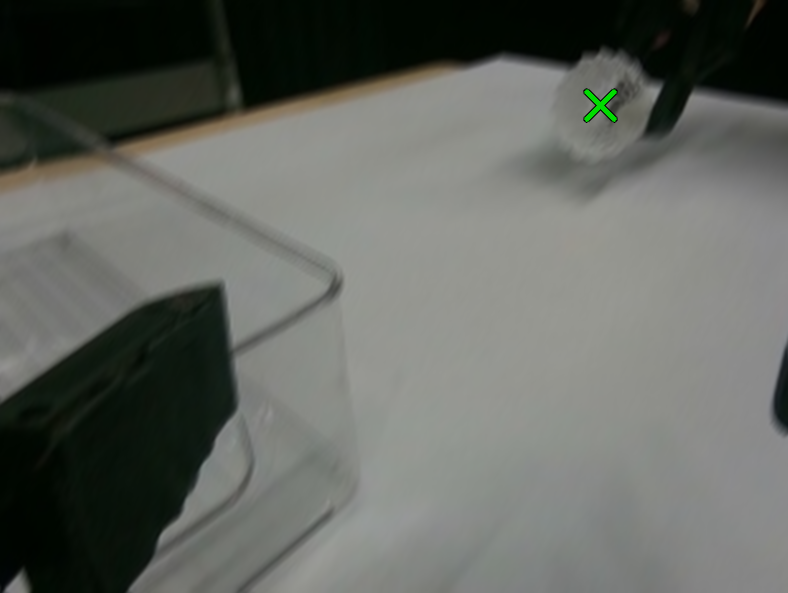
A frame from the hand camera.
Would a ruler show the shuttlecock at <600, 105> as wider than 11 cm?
nope

